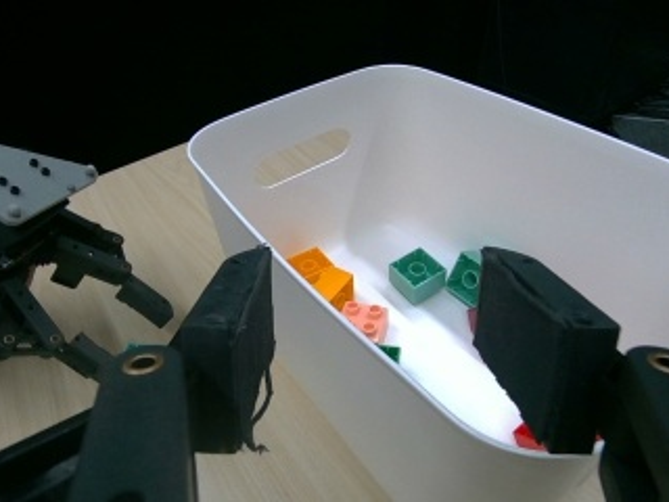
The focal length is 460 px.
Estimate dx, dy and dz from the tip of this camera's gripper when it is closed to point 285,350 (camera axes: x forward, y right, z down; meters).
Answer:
(0.172, -0.040, 0.056)

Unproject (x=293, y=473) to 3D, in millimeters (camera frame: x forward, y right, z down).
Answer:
(267, -24, 131)

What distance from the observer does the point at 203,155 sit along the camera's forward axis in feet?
0.90

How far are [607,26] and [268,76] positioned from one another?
1.07 meters

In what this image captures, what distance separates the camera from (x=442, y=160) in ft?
1.11

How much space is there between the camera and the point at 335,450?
275 millimetres

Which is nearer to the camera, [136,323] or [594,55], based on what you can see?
[136,323]

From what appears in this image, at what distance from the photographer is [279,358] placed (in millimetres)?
325

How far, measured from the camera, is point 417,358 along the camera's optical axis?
31.3 centimetres

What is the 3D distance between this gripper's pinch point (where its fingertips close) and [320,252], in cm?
24.9

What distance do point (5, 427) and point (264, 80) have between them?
947 millimetres

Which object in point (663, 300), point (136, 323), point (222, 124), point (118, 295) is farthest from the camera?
point (136, 323)

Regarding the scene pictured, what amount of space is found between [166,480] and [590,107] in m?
1.81

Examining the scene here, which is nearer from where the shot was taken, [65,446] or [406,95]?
[65,446]

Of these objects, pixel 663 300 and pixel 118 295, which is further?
pixel 118 295

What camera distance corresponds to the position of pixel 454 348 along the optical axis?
31.7 cm

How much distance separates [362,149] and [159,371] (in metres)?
0.32

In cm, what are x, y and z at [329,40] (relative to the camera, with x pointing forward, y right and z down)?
(115.4, -1.3, -53.6)

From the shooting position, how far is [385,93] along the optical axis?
0.34 m

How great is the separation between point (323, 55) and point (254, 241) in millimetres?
1076

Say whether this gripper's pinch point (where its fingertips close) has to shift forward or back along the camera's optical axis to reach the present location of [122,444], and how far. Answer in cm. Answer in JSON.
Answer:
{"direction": "back", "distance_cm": 6.1}

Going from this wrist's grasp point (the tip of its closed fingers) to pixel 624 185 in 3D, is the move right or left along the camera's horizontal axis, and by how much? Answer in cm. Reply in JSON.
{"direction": "right", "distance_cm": 14.5}

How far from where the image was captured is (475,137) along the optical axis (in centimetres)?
30.7

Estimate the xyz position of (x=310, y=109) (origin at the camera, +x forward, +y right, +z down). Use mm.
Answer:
(316, -17, -98)

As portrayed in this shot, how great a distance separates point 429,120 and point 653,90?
2.03 meters

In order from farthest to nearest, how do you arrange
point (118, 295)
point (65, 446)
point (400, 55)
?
point (400, 55)
point (118, 295)
point (65, 446)

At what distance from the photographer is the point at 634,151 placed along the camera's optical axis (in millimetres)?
229
